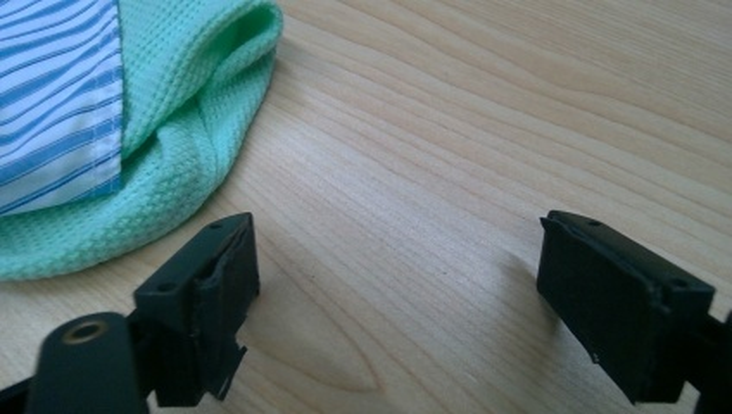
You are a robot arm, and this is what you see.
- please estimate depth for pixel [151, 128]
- About 11.4 cm
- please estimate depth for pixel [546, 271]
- About 8.9 cm
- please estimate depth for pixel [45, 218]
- About 10.7 cm
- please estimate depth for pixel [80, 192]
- About 10.6 cm
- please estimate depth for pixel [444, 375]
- About 9.5 cm
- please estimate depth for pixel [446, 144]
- About 12.7 cm
